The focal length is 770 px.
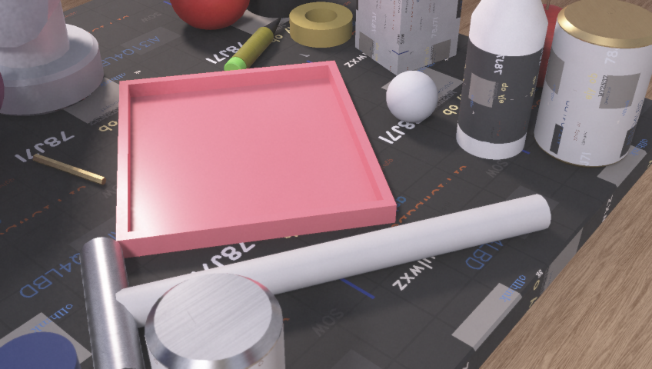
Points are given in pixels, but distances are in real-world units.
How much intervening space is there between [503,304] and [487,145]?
15.7 centimetres

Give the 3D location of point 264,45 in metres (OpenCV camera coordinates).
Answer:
(-0.059, -0.132, 0.729)

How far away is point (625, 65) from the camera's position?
535mm

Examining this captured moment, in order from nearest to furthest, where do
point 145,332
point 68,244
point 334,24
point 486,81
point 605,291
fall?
1. point 145,332
2. point 68,244
3. point 486,81
4. point 334,24
5. point 605,291

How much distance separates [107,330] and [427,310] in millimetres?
191

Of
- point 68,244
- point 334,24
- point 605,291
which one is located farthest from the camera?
point 605,291

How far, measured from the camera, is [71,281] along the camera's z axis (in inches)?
19.56

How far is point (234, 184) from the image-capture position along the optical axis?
573 mm

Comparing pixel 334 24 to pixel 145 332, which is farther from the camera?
pixel 334 24

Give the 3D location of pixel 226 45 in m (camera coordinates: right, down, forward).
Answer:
(-0.097, -0.136, 0.751)

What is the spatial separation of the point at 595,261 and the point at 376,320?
1.368m

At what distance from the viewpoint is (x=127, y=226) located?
516 mm

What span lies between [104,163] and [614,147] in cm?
39.1

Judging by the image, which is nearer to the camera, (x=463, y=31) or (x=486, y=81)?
(x=486, y=81)

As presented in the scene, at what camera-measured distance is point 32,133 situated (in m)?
0.631

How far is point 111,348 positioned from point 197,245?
11.5cm

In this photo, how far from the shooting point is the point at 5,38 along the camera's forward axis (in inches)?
24.13

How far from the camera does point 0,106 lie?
2.014 feet

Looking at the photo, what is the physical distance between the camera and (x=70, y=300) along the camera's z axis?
48.4 centimetres

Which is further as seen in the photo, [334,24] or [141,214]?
[334,24]

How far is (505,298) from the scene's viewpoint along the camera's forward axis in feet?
1.594

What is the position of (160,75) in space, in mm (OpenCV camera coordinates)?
(-152, -100, 705)

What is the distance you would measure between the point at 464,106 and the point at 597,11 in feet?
0.386
